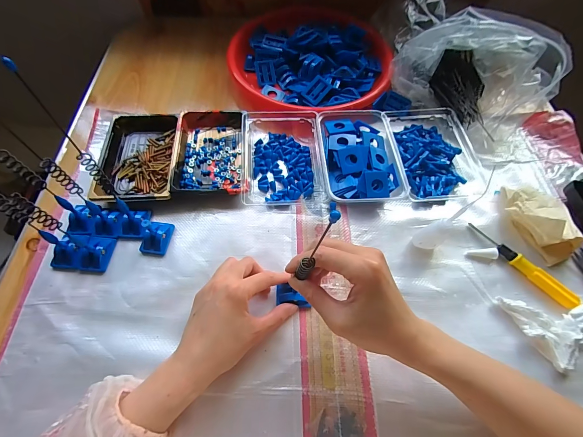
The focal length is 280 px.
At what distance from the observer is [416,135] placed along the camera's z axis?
1.524 feet

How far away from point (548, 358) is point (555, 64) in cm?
44.1

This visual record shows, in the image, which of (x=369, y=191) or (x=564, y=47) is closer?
(x=369, y=191)

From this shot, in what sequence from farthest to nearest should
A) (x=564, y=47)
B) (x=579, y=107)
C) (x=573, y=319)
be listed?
(x=579, y=107) → (x=564, y=47) → (x=573, y=319)

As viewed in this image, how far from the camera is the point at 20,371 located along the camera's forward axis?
0.971ft

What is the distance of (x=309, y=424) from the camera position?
29.1 cm

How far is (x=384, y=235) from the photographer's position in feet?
1.28

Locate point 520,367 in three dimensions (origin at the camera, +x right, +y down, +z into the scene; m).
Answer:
(0.250, 0.163, 0.316)

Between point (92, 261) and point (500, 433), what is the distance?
46.6 centimetres

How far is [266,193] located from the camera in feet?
1.38

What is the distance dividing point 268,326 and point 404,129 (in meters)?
0.38

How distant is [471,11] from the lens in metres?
0.47

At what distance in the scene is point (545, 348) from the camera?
12.75 inches

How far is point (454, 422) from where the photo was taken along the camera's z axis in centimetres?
29.5

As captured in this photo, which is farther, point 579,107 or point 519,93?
point 579,107

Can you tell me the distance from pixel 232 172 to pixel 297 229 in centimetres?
13.7

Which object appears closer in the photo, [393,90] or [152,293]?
[152,293]

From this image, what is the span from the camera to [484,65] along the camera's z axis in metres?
0.50

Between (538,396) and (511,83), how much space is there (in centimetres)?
46.0

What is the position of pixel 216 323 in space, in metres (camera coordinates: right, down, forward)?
(-0.074, 0.103, 0.278)

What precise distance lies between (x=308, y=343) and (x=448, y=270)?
205 millimetres

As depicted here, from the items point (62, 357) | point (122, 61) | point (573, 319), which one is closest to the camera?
point (62, 357)

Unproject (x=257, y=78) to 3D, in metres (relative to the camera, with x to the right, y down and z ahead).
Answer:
(-0.063, -0.258, 0.524)
